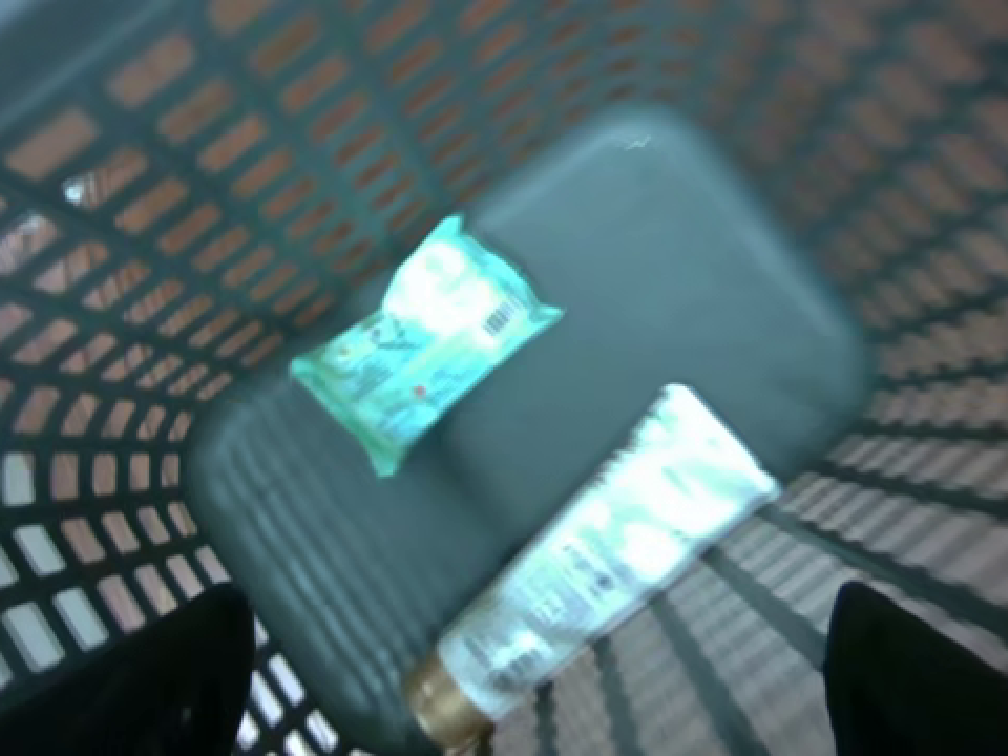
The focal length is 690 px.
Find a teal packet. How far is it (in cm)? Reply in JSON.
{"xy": [425, 339], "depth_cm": 36.5}
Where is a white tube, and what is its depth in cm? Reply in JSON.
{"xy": [601, 555], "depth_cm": 34.5}
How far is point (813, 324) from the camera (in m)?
0.38
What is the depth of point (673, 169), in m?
0.40
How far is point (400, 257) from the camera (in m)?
0.39
